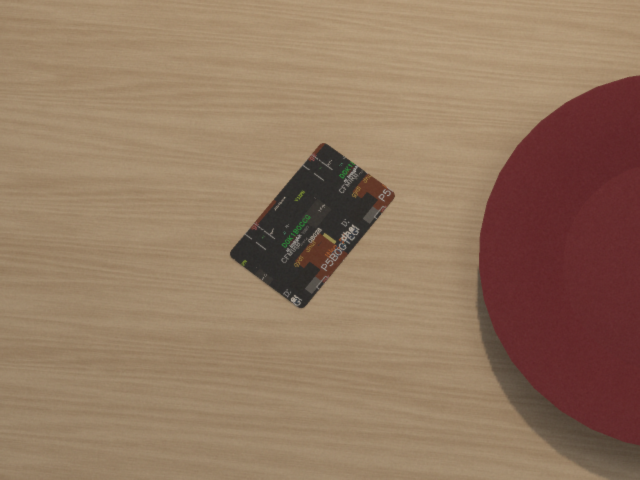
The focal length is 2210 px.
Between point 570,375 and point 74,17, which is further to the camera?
point 74,17

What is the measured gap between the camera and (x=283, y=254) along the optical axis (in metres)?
1.238

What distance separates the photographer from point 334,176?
1251 millimetres

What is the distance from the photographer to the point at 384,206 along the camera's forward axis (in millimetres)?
1243

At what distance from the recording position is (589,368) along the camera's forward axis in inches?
47.01

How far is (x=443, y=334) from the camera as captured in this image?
1.217m

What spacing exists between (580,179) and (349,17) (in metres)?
0.168

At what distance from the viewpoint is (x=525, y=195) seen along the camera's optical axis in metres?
1.223

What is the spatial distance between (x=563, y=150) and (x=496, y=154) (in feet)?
0.132

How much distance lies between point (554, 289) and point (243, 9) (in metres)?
0.250

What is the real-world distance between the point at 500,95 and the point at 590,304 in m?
0.136

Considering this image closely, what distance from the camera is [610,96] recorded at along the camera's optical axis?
48.55 inches

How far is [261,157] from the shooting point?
1.259 meters

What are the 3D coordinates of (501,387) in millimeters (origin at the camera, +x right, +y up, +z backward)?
(99, -81, -1204)

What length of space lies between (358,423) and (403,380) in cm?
3.4

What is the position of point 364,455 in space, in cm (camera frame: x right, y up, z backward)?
(2.4, -11.7, -119.8)

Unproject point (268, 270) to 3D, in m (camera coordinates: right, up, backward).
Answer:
(-0.029, -0.017, -1.236)

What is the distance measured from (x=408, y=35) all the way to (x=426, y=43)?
0.038ft

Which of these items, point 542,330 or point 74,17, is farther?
point 74,17

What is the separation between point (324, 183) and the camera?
125.0 cm
